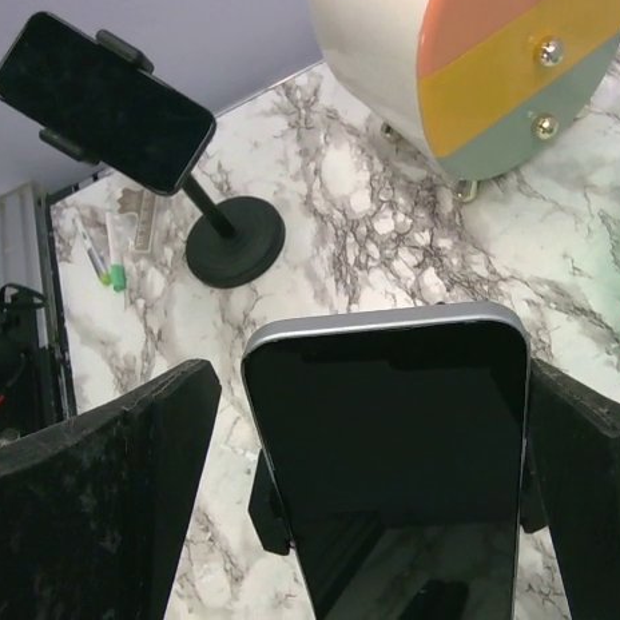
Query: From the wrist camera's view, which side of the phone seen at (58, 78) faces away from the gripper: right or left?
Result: Left
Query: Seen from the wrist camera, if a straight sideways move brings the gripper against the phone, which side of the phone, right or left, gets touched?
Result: Right
